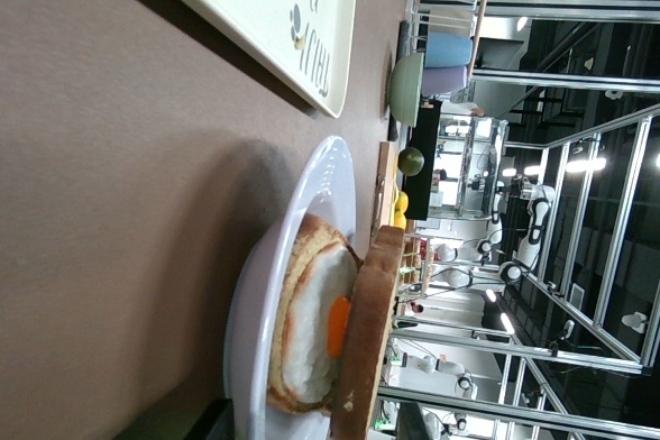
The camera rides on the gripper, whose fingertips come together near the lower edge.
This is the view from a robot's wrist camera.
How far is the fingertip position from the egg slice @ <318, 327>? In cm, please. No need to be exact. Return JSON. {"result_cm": 7}
